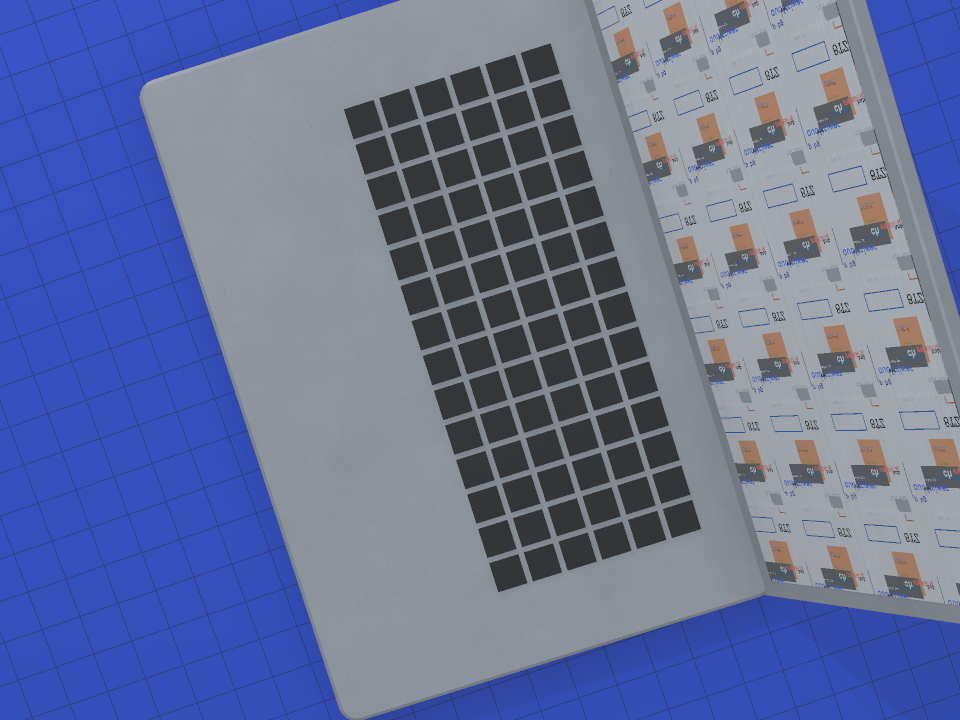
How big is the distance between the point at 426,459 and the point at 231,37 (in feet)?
0.791

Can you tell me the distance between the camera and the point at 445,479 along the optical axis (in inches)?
36.60

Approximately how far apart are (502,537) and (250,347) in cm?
16.4

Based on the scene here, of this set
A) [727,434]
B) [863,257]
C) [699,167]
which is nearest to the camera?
[863,257]

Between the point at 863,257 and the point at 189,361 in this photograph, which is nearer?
the point at 863,257

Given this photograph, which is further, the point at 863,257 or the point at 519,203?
the point at 519,203

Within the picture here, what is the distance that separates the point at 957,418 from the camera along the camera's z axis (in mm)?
736

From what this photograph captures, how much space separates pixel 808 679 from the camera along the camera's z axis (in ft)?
3.115

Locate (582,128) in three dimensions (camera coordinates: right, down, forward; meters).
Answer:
(0.053, -0.119, 0.915)

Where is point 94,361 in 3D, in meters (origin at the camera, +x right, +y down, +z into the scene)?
(-0.203, 0.001, 0.937)

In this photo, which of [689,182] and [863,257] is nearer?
[863,257]

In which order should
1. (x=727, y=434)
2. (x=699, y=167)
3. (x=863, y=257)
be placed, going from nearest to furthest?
(x=863, y=257), (x=699, y=167), (x=727, y=434)

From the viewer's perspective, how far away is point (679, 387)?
92.5 centimetres

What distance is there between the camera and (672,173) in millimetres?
884

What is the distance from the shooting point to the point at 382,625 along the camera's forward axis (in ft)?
3.069

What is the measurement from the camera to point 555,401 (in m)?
0.925

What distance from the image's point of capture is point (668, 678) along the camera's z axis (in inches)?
37.38

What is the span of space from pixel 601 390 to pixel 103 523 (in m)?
0.272

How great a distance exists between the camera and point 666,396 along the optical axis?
926 mm

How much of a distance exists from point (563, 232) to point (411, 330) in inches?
3.68

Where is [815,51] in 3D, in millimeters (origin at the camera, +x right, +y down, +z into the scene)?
(140, -129, 745)

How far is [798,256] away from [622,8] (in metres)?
0.163

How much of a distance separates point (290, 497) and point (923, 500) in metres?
0.330
